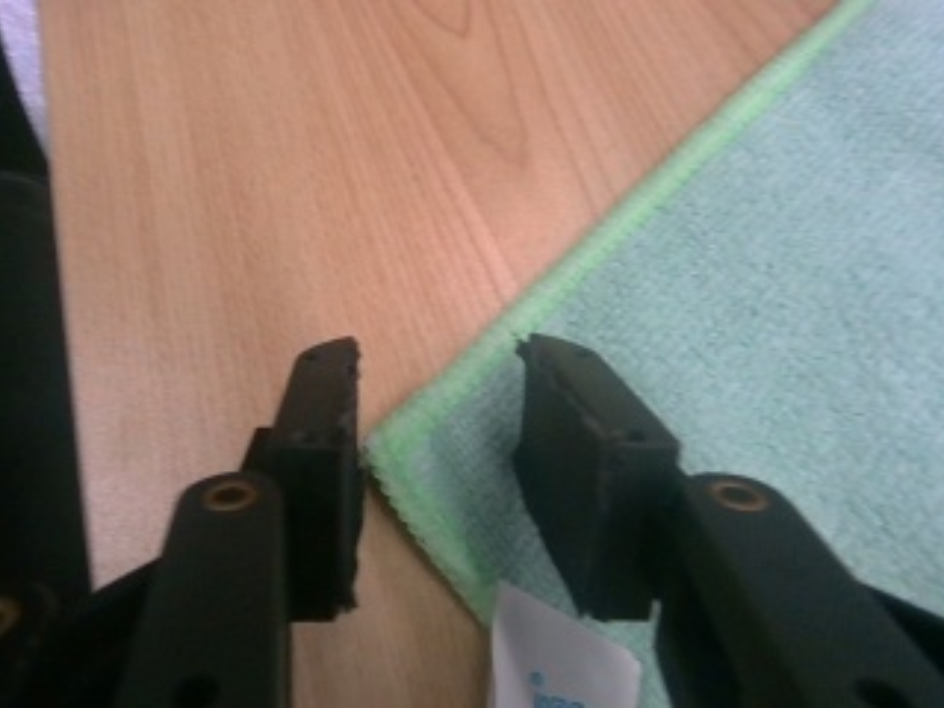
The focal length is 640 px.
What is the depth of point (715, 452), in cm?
9.4
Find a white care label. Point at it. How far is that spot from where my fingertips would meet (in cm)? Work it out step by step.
Where the fingertips would meet: at (436, 391), depth: about 11.2 cm
White care label: at (544, 665), depth: about 8.1 cm
Forward = object depth - fingertip depth = 8.1 - 11.2 = -3.1 cm
Right of the fingertips: about 1.1 cm
Down from the fingertips: about 3.3 cm
Straight-line distance = sqrt(forward^2 + right^2 + down^2) = sqrt((-3.1)^2 + 1.1^2 + 3.3^2) = 4.7 cm
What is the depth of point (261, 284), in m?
0.128
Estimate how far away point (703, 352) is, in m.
0.118
